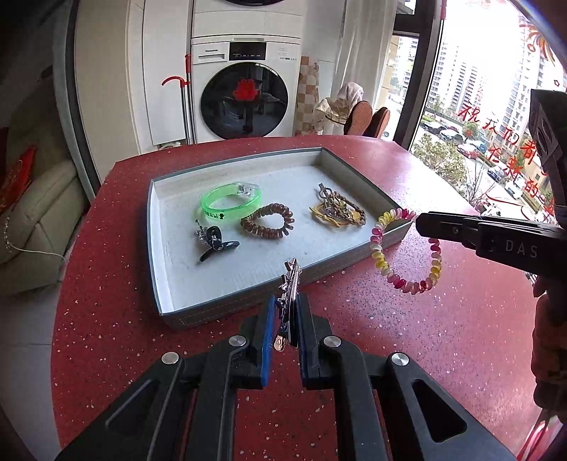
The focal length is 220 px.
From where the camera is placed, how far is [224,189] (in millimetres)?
284

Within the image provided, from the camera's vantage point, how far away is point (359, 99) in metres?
0.920

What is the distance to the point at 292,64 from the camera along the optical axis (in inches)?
36.60

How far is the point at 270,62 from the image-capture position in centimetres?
88.7

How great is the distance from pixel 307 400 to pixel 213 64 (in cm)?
128.9

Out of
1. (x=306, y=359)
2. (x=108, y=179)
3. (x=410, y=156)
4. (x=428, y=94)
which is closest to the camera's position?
(x=306, y=359)

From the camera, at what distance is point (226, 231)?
0.246 m

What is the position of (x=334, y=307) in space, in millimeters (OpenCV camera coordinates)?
(45, 61, 197)

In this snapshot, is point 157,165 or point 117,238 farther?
point 157,165

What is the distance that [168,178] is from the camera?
10.54 inches

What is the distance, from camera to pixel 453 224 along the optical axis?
118 millimetres

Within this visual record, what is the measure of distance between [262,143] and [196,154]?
14.2 centimetres

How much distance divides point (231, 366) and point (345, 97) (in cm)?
121.0

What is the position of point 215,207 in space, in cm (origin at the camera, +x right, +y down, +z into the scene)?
(-9.2, -4.6, 27.3)

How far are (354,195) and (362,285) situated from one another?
0.522 ft

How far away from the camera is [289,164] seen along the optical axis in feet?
1.159

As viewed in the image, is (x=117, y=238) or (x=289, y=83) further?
(x=289, y=83)

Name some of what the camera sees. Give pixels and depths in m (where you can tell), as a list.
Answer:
- grey tray (226, 309): 0.170 m
- brown spiral hair tie (267, 225)
- silver star-studded hair clip (289, 284): 0.130 m
- green translucent bangle (228, 204)
